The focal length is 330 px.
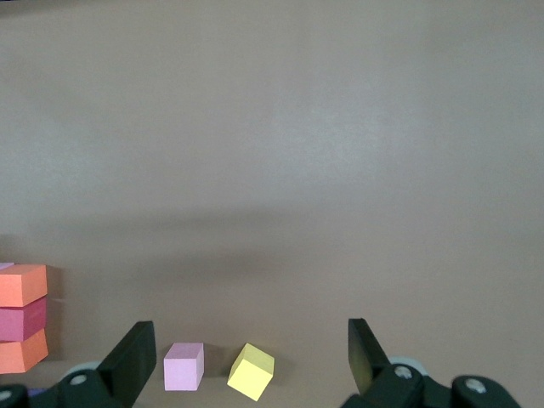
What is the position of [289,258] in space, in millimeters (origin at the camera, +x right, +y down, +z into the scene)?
(29, 102, 628)

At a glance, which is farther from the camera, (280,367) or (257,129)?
(280,367)

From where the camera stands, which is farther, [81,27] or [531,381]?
[531,381]

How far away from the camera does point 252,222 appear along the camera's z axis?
623mm

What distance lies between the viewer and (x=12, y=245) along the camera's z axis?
2.096 ft

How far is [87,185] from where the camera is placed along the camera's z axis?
0.624 metres

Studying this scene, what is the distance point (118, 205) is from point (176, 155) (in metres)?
0.148

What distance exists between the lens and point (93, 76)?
60.2 centimetres

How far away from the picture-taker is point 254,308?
639mm

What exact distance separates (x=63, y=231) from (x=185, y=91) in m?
0.360

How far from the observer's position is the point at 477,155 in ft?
1.968

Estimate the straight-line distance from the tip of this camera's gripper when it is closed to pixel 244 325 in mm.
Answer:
512

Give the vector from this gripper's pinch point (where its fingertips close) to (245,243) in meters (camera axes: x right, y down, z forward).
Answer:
(-0.044, 0.013, 0.463)

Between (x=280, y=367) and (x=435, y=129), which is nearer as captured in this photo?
(x=435, y=129)

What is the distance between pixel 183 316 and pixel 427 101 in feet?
2.015

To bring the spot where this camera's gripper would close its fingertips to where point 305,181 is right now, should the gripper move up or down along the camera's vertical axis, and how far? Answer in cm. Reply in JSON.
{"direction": "up", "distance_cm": 10.4}

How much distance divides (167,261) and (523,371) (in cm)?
72.5

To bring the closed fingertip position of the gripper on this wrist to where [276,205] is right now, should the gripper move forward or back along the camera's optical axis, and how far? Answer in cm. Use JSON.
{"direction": "forward", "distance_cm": 45.4}

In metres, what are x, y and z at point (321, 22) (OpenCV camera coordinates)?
(0.085, -0.327, 0.583)

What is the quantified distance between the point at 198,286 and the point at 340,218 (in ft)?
0.993

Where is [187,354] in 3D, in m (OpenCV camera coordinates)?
(-0.160, 0.277, 0.606)

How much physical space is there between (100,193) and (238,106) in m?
0.310

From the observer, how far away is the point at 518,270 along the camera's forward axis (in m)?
0.618

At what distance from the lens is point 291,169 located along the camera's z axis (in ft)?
2.005

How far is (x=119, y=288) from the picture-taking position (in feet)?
2.103
